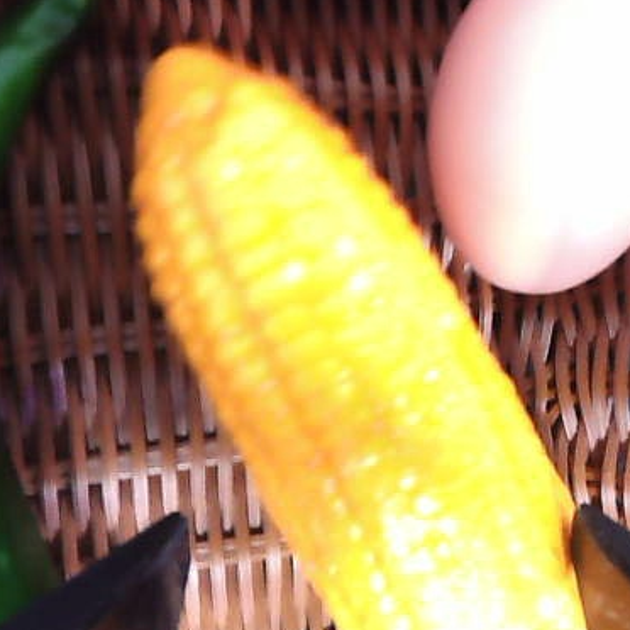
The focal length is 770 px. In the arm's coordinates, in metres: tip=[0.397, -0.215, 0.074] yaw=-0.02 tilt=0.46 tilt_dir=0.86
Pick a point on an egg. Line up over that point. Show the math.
Egg: at (559, 116)
Going straight down, the gripper lands at: (388, 529)
Offset right in the picture ~ 0.030 m
Offset up in the picture ~ 0.068 m
Picture right, in the arm's axes = (cos(yaw), sin(yaw)) = (cos(-0.02), sin(-0.02)) = (1.000, -0.020)
Picture up, in the arm's axes = (-sin(yaw), cos(yaw)) = (0.020, 1.000)
Move = offset right * picture right + offset up * picture up = 0.030 * (1.000, -0.020) + 0.068 * (0.020, 1.000) = (0.031, 0.067) m
New position = tip + move = (0.397, -0.215) + (0.031, 0.067) = (0.428, -0.148) m
Length of the move = sqrt(0.031**2 + 0.067**2) = 0.074 m
Lined up to begin with (within 0.02 m)? 0.074 >= 0.02, so no
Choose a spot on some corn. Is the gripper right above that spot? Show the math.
Corn: at (370, 447)
Going straight down, the gripper lands at: (388, 529)
Offset right in the picture ~ -0.006 m
Offset up in the picture ~ 0.016 m
Picture right, in the arm's axes = (cos(yaw), sin(yaw)) = (cos(-0.02), sin(-0.02)) = (1.000, -0.020)
Picture up, in the arm's axes = (-sin(yaw), cos(yaw)) = (0.020, 1.000)
Move = offset right * picture right + offset up * picture up = -0.006 * (1.000, -0.020) + 0.016 * (0.020, 1.000) = (-0.006, 0.016) m
New position = tip + move = (0.397, -0.215) + (-0.006, 0.016) = (0.391, -0.199) m
Length of the move = sqrt((-0.006)**2 + 0.016**2) = 0.017 m
Lined up (within 0.02 m)? 0.017 < 0.02, so yes
